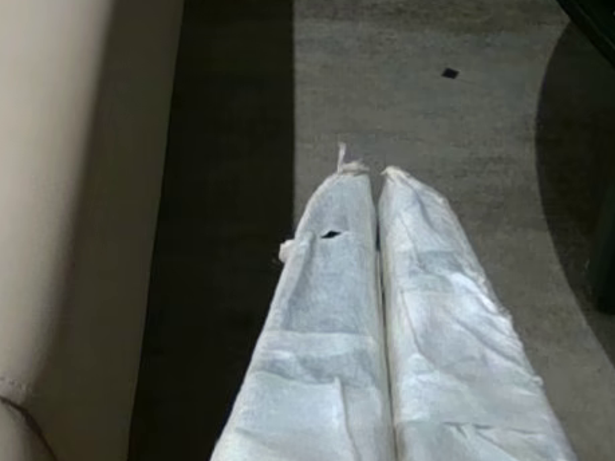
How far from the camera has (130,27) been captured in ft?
1.788

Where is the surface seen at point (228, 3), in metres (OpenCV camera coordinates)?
(-0.106, -0.300, 1.150)

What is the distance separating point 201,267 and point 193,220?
0.062m

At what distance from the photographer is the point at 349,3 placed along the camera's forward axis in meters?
1.157

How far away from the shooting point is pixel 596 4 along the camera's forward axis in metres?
0.475

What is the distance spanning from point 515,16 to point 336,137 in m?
0.330

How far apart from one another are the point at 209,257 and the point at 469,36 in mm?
473

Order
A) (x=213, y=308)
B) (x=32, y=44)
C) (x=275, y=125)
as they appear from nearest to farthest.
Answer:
(x=32, y=44) → (x=213, y=308) → (x=275, y=125)

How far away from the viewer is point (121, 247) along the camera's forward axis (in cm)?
52.0

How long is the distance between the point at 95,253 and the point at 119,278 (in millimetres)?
82

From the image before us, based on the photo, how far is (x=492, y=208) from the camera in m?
0.949

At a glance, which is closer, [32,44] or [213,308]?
[32,44]

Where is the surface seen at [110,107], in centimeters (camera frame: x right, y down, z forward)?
(-11.1, -6.8, 48.4)

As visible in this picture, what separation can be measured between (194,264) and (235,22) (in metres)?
0.387

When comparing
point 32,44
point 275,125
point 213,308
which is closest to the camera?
point 32,44

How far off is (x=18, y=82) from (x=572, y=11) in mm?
300

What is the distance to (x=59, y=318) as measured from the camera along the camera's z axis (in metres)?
0.381

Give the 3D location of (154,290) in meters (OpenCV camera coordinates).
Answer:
(-0.154, 0.060, 0.869)

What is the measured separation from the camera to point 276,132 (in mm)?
1008

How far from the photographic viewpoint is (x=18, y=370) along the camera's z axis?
1.162 ft

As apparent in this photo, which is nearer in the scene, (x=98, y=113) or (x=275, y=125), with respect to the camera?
(x=98, y=113)

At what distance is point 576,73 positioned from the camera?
1084 millimetres
